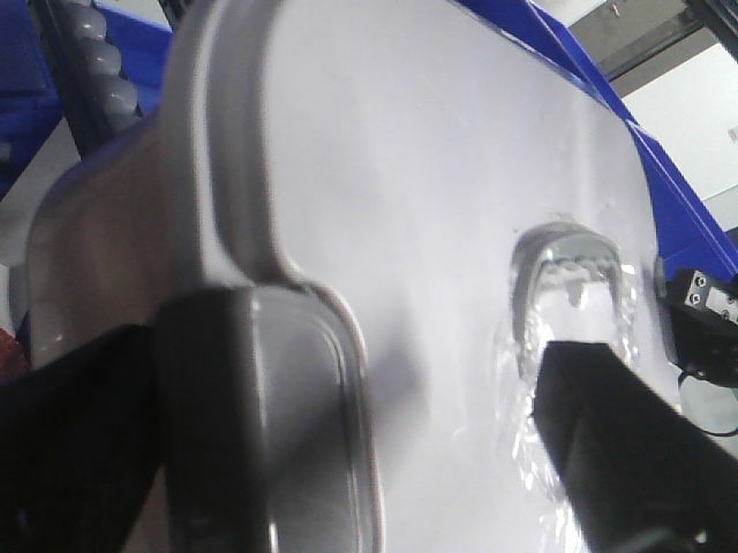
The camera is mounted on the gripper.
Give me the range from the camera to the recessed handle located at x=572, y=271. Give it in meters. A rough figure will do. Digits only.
0.18
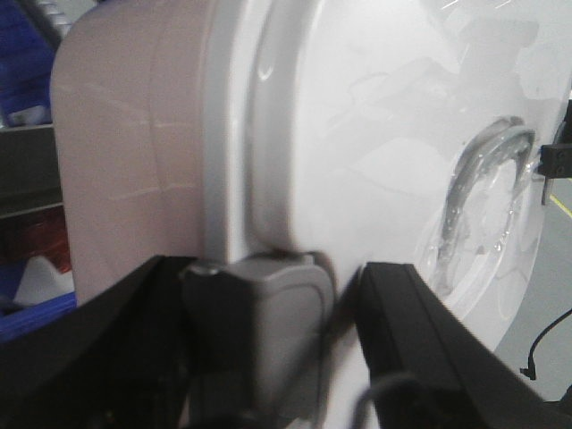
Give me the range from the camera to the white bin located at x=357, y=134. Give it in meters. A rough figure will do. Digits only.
0.10
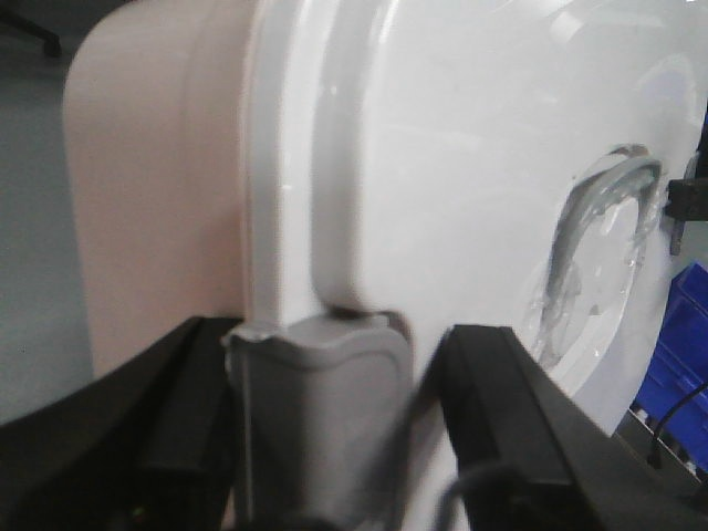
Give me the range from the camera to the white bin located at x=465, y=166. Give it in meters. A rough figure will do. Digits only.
0.11
